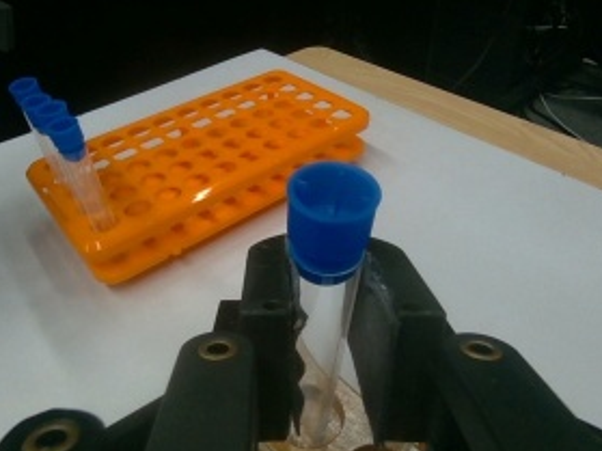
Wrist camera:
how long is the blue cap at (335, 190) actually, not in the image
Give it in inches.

0.8 inches.

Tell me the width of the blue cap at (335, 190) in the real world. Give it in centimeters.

1.3 centimeters.

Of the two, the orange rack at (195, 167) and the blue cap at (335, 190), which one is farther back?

The orange rack.

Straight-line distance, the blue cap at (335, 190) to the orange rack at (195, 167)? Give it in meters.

0.272 meters.

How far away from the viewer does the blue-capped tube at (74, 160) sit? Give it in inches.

9.9 inches.

